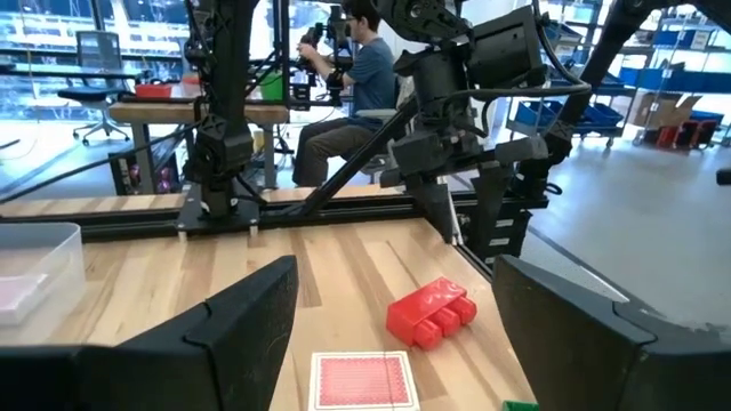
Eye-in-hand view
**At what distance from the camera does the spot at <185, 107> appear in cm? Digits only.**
163

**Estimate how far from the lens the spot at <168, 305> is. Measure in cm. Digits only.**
43

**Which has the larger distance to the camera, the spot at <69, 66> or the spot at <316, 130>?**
spot at <69, 66>

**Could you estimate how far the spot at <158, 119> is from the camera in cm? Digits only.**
162

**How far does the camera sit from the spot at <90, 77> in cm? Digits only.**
356

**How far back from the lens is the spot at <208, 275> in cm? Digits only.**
49

